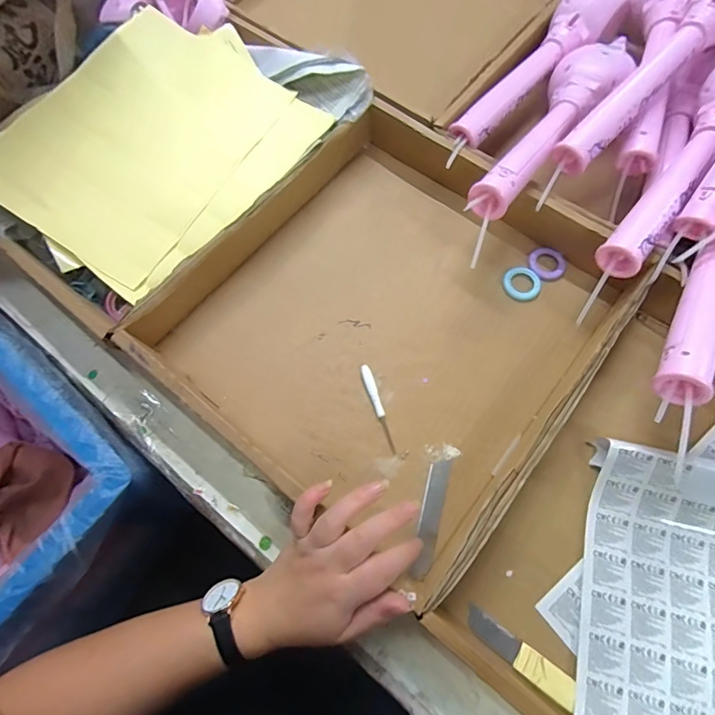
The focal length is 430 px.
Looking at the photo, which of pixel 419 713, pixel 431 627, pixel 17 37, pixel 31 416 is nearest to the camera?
pixel 431 627

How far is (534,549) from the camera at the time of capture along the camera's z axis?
36.3 centimetres

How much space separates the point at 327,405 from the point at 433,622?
7.69 inches

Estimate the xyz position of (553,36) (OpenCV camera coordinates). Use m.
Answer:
(0.227, -0.371, 0.502)

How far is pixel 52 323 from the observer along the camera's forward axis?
0.455 m

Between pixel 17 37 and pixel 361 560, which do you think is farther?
pixel 17 37

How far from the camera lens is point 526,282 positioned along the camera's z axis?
44.9cm

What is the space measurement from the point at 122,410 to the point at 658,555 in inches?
19.35

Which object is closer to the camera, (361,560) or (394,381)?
(361,560)

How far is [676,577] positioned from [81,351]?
575 mm

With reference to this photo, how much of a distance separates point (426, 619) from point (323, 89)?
1.749 feet

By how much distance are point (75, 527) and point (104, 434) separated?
7.8 cm

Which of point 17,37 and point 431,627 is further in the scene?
point 17,37

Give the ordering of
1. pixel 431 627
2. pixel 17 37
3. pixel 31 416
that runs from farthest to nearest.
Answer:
pixel 17 37 → pixel 31 416 → pixel 431 627

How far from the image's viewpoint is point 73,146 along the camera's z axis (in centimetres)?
43.7

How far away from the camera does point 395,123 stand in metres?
0.483

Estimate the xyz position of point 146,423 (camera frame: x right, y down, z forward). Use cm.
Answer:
(-20.2, 6.3, 41.6)

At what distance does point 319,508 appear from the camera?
329mm

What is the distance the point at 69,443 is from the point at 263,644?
9.54 inches

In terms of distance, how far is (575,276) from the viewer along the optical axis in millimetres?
455

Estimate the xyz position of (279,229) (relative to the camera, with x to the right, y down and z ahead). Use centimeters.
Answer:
(-8.6, -14.1, 47.9)

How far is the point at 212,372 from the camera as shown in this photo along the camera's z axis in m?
0.434

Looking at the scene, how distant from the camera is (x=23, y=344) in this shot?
42.5 centimetres
